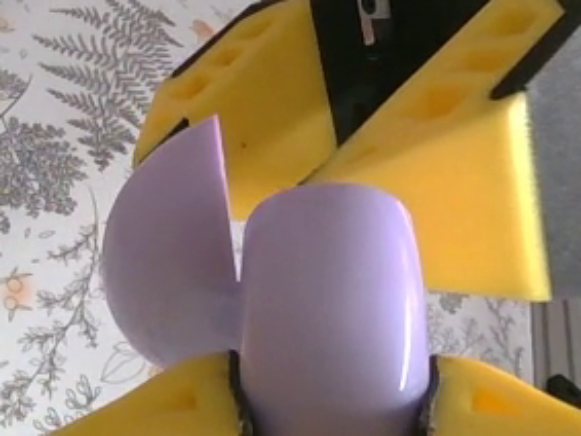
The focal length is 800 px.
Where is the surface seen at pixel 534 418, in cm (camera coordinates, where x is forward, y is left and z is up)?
(7.7, -2.3, -1.9)

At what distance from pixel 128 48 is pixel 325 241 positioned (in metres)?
0.438

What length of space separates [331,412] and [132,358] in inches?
12.42

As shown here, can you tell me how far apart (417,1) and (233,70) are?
49 millimetres

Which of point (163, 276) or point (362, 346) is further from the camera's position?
point (163, 276)

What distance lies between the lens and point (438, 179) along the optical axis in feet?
0.405

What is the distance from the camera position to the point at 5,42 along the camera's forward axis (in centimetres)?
42.9

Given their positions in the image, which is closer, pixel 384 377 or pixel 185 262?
pixel 384 377

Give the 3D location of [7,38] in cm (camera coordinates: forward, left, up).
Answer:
(43.2, 15.5, 9.8)

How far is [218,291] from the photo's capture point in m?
0.119

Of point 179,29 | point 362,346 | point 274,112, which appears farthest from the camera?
point 179,29

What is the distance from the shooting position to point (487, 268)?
0.128 meters

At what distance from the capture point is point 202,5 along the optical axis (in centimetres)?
57.6

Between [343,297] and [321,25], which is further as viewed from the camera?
[321,25]

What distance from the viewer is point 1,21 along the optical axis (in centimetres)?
43.4

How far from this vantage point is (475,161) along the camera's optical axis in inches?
4.79

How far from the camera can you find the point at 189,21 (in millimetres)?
555

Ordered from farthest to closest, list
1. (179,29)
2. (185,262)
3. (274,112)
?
(179,29)
(274,112)
(185,262)

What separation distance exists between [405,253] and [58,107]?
14.84 inches

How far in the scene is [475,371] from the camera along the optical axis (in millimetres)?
86

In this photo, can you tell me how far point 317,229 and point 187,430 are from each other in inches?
0.91

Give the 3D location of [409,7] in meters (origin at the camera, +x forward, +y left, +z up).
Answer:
(0.194, -0.030, 0.052)
